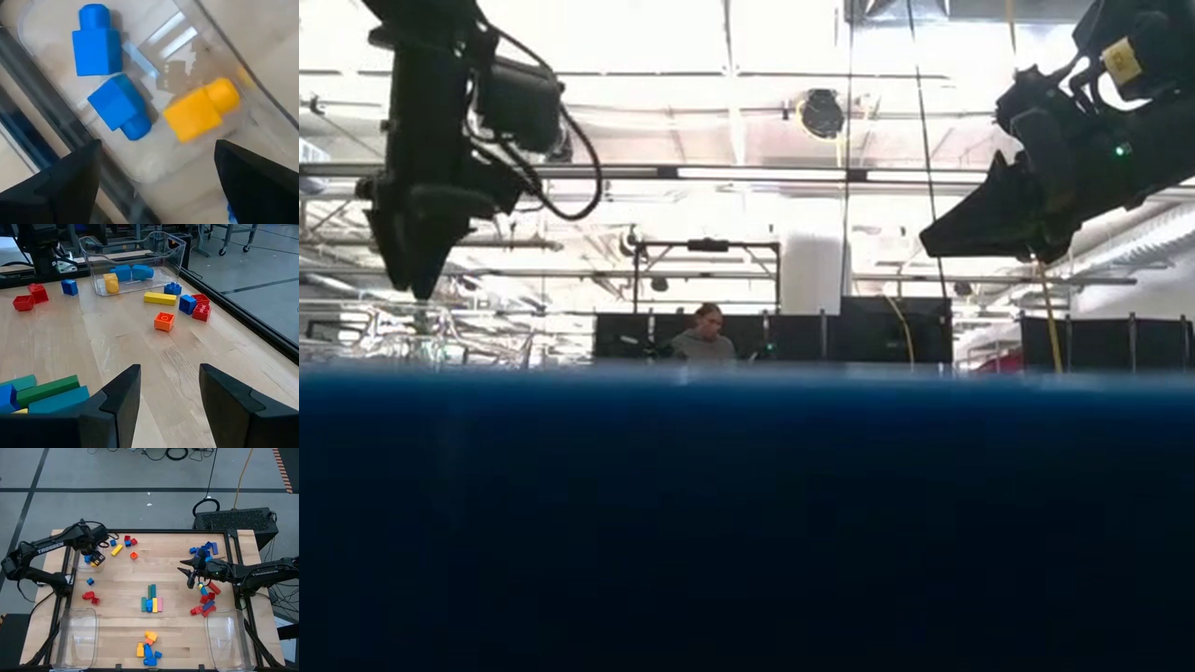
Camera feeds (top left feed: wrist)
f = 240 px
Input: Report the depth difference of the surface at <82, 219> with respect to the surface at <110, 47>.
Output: Depth difference is -11.6 cm.
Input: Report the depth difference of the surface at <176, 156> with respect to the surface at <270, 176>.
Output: Depth difference is 17.0 cm.
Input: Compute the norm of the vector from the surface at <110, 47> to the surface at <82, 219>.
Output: About 14.9 cm.
